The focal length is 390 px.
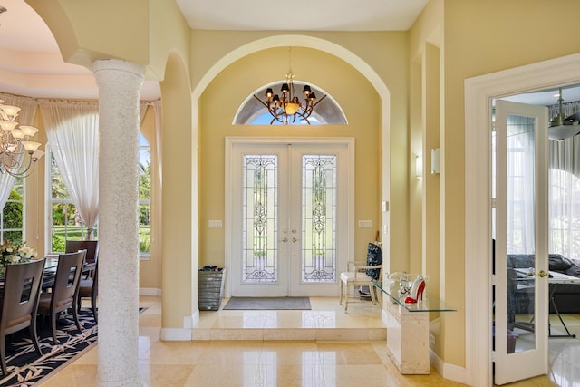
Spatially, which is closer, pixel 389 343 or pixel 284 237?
pixel 389 343

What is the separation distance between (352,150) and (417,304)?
3.10 metres

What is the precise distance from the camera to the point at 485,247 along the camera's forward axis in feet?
10.8

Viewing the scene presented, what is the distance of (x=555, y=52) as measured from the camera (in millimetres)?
3043

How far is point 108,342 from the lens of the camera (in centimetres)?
296

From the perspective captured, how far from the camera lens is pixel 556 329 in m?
4.93

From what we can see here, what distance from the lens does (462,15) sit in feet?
11.3

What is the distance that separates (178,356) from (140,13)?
322 centimetres

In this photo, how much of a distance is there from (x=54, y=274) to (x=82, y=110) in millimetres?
3079

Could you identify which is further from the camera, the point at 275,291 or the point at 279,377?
the point at 275,291

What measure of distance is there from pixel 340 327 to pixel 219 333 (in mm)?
1379

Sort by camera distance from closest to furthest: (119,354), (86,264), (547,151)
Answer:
(119,354) → (547,151) → (86,264)

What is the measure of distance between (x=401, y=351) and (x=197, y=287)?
8.27 ft

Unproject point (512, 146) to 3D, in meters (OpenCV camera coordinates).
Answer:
(1.92, -0.41, 3.39)

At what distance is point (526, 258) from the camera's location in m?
3.41

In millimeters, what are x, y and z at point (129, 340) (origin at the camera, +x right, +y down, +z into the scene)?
(-1235, 1127, 3008)

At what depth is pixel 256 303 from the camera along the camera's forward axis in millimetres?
5570

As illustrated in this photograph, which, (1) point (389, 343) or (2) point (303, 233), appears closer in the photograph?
(1) point (389, 343)

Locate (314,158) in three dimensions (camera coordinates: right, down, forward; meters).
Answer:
(0.39, -0.55, 6.05)

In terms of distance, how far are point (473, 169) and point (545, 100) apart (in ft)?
13.7

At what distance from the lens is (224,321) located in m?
4.75

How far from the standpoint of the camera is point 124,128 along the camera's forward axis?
9.90ft

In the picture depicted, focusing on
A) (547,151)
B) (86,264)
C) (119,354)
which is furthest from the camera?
(86,264)
